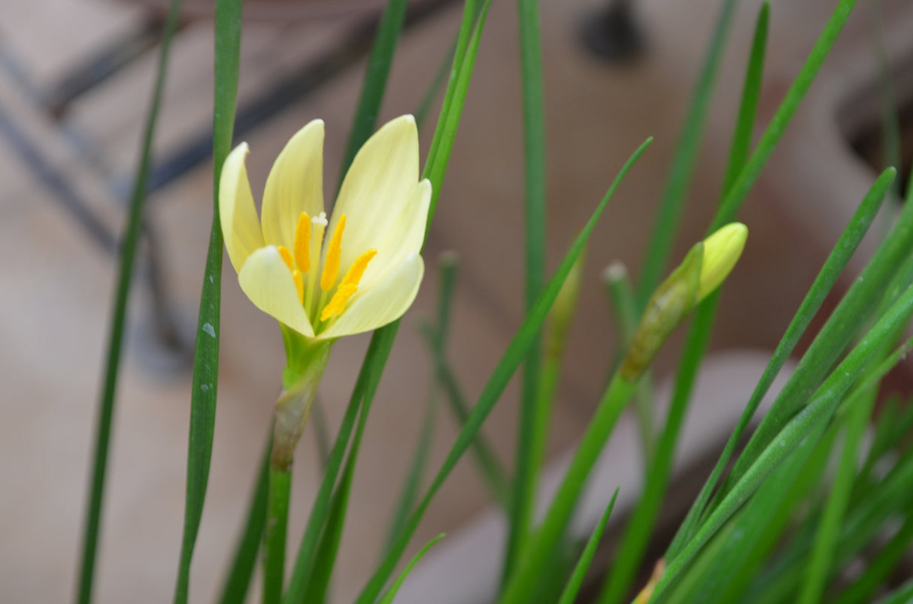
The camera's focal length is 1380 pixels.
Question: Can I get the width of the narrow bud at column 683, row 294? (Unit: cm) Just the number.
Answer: 0.7

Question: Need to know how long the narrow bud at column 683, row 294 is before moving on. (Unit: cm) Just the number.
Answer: 3.8

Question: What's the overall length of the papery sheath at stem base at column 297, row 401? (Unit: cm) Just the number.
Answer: 2.5

